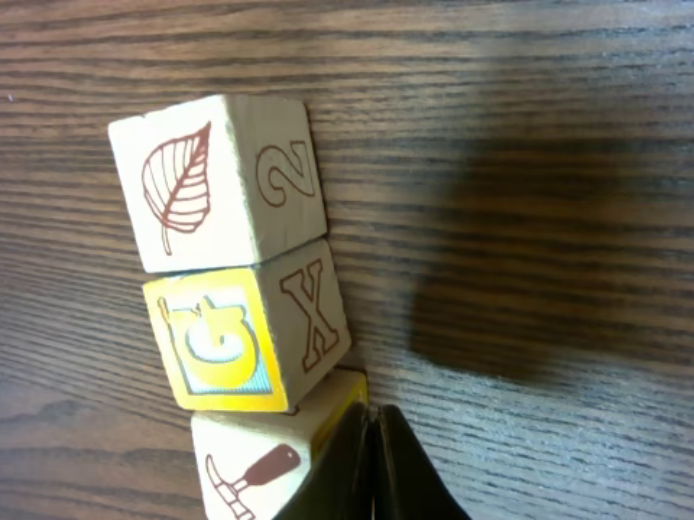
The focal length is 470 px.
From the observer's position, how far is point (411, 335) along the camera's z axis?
0.360 feet

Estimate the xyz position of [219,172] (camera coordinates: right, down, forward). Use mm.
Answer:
(-22, -15, 84)

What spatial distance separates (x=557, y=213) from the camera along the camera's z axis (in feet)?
0.29

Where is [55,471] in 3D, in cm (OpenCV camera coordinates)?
(-11.5, 8.4, 19.1)

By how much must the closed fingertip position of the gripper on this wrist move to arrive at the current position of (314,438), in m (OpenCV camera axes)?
(-0.011, 0.002, 0.001)

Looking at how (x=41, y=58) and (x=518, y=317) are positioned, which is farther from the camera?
(x=41, y=58)

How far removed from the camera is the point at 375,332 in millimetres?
114

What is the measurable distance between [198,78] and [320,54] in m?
0.03

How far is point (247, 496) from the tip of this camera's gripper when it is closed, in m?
0.03

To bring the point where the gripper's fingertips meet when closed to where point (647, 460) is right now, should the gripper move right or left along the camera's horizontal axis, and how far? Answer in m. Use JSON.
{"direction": "right", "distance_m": 0.058}

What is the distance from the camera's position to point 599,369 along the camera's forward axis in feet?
0.31

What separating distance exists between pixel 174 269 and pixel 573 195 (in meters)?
0.08

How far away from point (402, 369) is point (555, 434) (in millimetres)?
37

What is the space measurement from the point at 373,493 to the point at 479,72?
0.260 ft

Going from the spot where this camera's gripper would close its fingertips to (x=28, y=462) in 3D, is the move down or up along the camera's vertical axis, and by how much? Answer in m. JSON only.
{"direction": "down", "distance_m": 0.049}

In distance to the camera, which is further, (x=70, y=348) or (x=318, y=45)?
(x=70, y=348)

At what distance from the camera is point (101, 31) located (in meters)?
0.12

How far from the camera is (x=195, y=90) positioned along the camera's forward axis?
11.8 cm

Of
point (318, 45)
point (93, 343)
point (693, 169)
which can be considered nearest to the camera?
point (693, 169)

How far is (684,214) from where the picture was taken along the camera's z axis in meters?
0.08

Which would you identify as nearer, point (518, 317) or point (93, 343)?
point (518, 317)

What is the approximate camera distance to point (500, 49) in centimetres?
8.7

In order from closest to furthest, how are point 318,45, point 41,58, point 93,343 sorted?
point 318,45, point 41,58, point 93,343

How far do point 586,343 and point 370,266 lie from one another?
0.05 m

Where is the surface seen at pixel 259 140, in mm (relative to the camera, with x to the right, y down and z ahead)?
(-16, -22, 88)

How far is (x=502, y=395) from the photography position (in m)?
0.10
